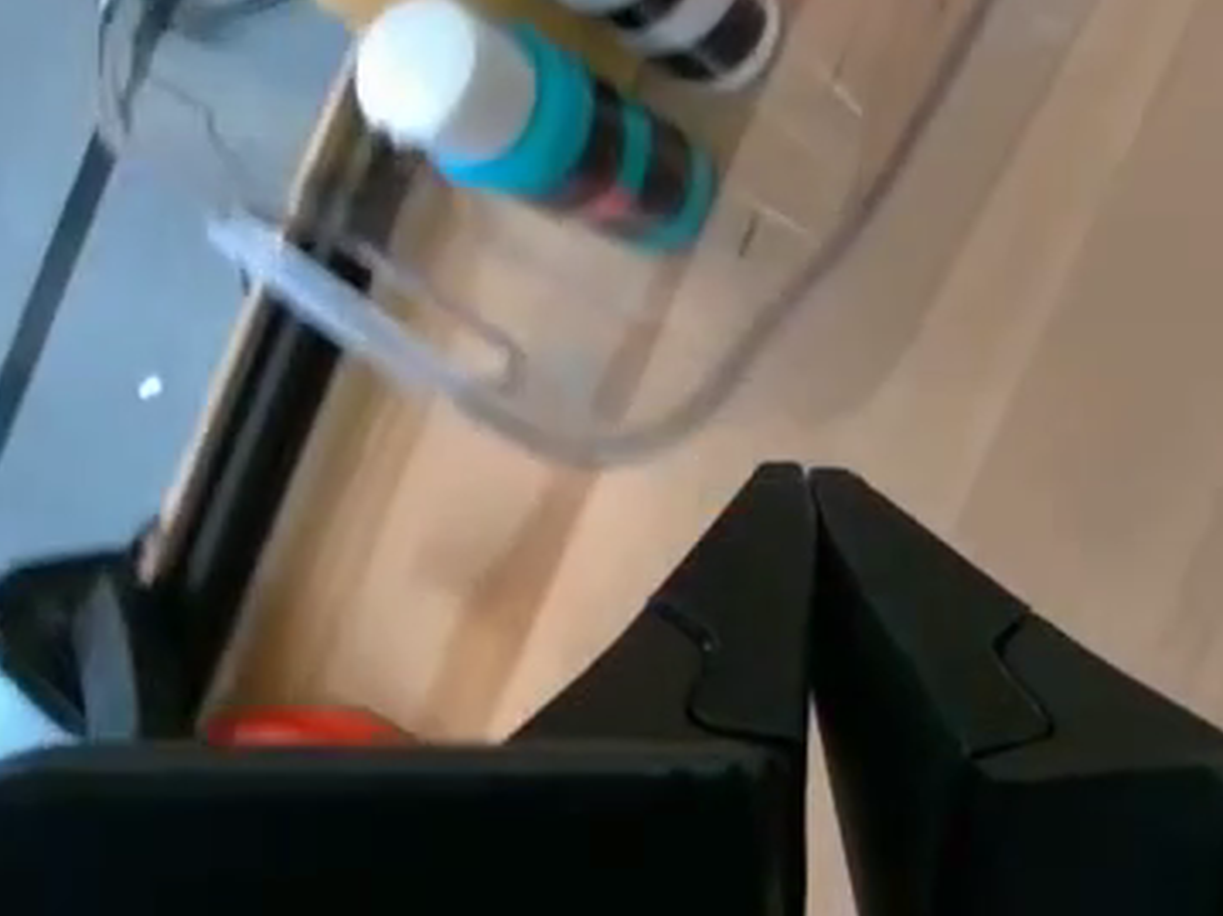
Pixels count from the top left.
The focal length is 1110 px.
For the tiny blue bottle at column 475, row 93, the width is 3.0 cm.
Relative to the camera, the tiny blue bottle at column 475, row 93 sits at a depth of 19.9 cm.
